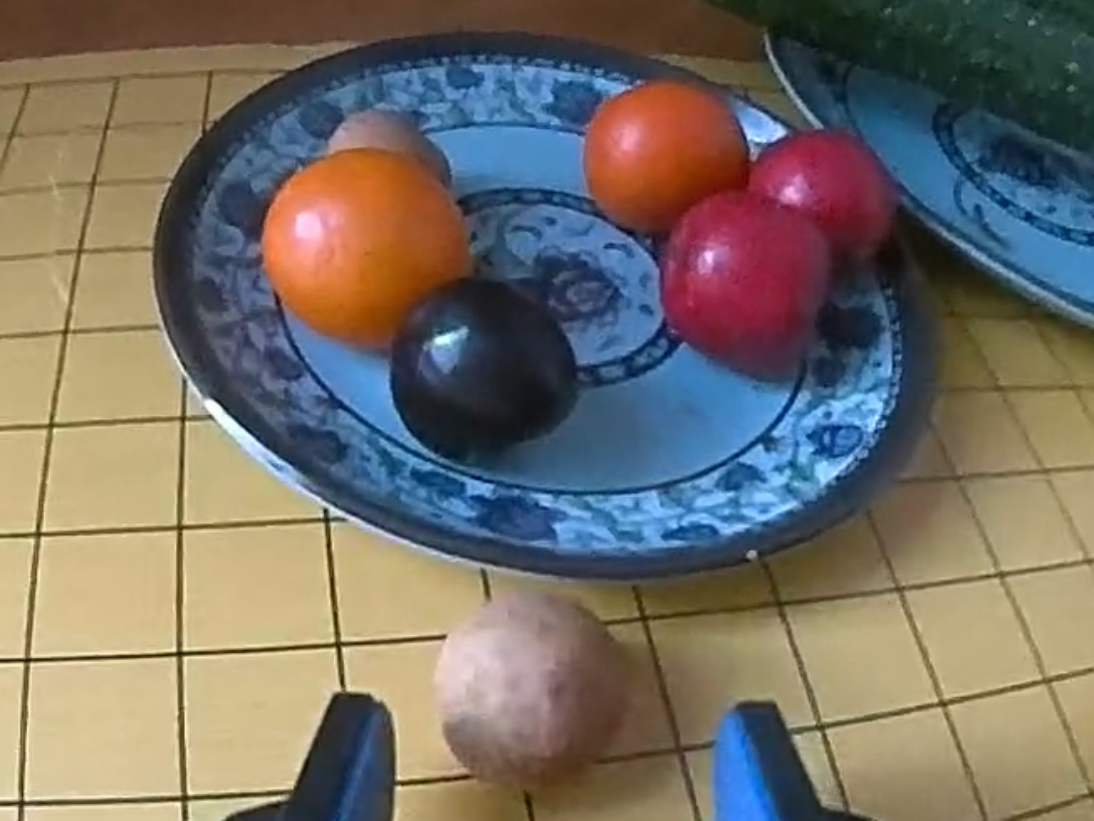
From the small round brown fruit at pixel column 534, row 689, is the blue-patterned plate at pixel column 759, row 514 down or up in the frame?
Up

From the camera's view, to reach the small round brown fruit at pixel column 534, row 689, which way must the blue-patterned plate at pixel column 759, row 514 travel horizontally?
Left

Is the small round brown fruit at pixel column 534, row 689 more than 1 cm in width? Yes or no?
Yes

